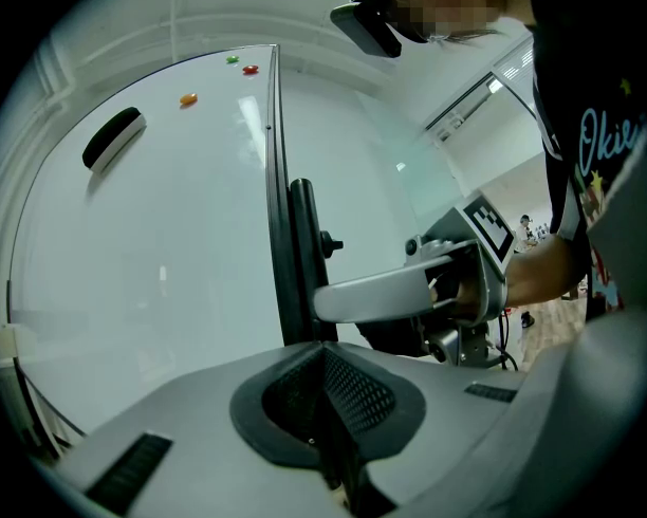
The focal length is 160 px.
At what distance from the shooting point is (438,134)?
6.080 ft

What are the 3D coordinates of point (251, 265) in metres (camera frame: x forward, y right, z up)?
(0.607, -0.290, -0.027)

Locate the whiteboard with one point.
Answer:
(145, 277)

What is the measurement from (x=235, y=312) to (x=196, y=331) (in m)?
0.171

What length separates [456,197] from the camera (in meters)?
0.918

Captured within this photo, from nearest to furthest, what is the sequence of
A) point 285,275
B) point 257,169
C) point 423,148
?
point 285,275 → point 257,169 → point 423,148

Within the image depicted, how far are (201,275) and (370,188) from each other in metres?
1.033

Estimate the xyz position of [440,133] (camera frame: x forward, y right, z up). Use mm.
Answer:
(1827, 1857, 2026)

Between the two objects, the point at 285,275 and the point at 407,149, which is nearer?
the point at 285,275

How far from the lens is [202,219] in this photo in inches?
22.73

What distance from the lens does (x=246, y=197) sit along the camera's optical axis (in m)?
0.671

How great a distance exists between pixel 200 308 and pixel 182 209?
1.416 feet

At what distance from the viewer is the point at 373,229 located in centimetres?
89.0

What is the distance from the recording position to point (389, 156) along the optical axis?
1.170m

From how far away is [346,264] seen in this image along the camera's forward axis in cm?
77.1

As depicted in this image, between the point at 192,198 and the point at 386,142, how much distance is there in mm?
1599

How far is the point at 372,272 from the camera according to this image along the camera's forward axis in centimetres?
81.9

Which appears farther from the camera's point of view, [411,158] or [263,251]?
[411,158]
